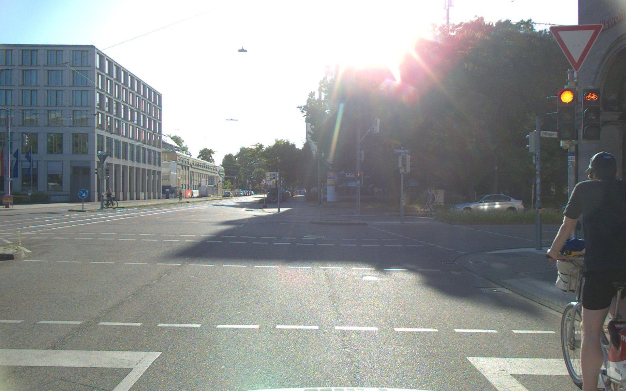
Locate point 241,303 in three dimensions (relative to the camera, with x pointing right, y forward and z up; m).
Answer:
(-1.11, 7.58, -1.53)

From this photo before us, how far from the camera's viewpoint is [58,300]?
7.38 metres

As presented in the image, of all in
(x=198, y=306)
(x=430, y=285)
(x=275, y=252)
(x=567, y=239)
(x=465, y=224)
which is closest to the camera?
(x=567, y=239)

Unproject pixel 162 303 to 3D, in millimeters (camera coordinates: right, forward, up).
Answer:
(-2175, 7369, -1479)

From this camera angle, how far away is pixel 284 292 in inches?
332

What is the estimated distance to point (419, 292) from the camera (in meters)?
8.80

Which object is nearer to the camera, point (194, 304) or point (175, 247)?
point (194, 304)

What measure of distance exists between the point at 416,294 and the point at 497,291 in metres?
1.49

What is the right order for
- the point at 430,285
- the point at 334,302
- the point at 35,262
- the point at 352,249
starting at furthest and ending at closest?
the point at 352,249, the point at 35,262, the point at 430,285, the point at 334,302

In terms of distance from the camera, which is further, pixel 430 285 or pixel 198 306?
pixel 430 285

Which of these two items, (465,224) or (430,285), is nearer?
(430,285)

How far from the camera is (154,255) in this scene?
41.6ft

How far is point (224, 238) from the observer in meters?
17.3

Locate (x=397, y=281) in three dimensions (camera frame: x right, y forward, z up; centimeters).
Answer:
(146, 973, -157)

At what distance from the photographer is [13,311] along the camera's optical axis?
6.76 metres

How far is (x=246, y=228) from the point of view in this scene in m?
21.8

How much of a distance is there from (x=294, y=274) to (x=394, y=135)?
3434 cm

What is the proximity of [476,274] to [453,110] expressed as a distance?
32593 mm

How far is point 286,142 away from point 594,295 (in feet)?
242

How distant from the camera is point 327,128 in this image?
154 ft

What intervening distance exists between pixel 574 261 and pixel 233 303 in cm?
470

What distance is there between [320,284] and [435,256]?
17.9ft

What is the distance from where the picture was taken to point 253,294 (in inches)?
320
